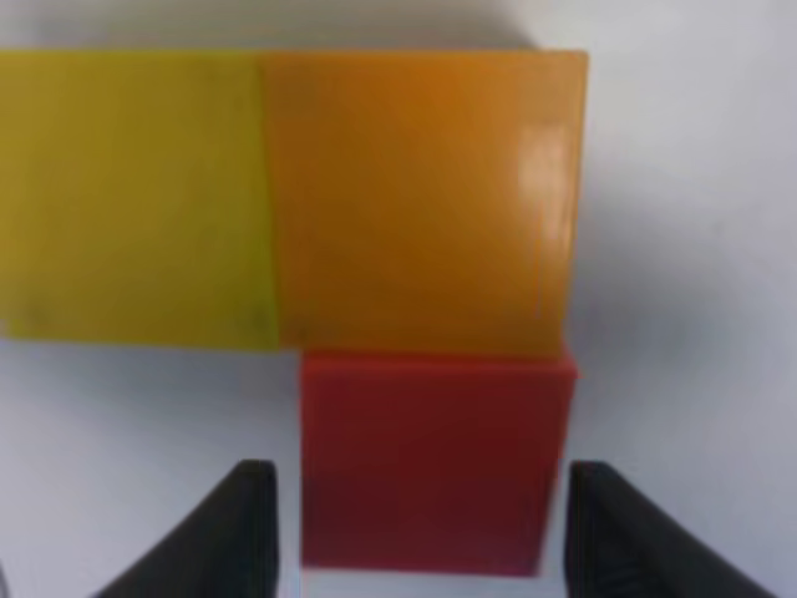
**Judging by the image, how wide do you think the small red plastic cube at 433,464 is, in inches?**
1.6 in

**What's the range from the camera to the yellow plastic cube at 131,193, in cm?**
11.1 cm

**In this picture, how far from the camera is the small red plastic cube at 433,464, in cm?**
12.0 cm

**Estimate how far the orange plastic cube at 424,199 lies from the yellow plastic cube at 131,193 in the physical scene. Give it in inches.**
1.7 in

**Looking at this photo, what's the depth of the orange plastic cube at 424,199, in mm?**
108 mm

